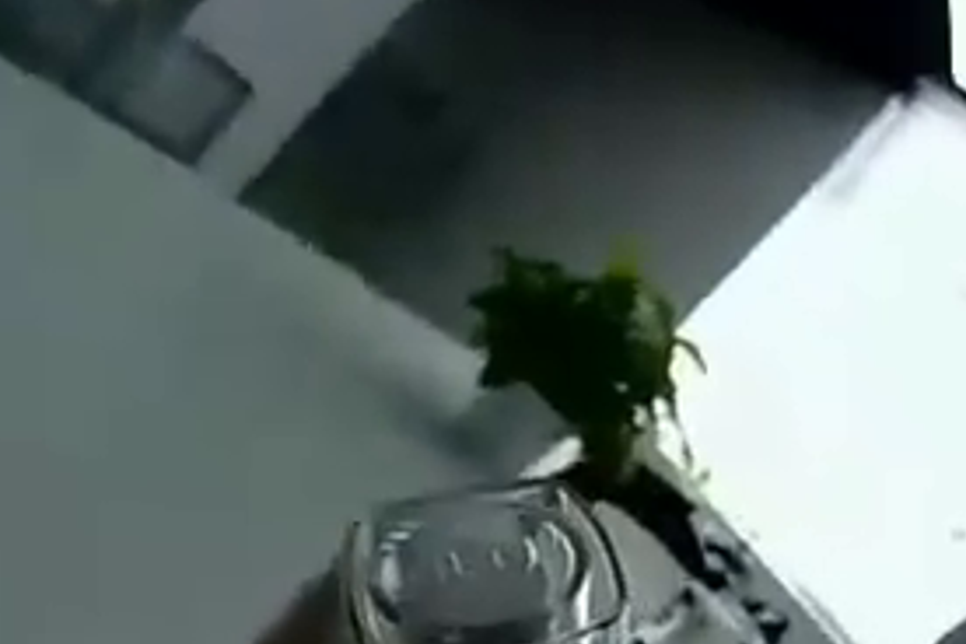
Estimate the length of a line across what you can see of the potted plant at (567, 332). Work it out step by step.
Physical size ≈ 32.7 cm
Edge pixels: (498, 263), (656, 422)
Apparent size = √((656 − 498)² + (422 − 263)²) = 224 px
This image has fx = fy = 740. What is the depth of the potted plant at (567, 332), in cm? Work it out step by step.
Depth = focal length × physical size ÷ apparent size = 740 × 32.7 ÷ 224 = 108.0 cm
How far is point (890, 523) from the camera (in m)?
1.911
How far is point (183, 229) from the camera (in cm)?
85.7
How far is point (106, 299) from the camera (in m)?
0.557
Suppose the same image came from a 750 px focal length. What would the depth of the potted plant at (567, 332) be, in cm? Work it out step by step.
Depth = focal length × physical size ÷ apparent size = 750 × 32.7 ÷ 224 = 109.5 cm
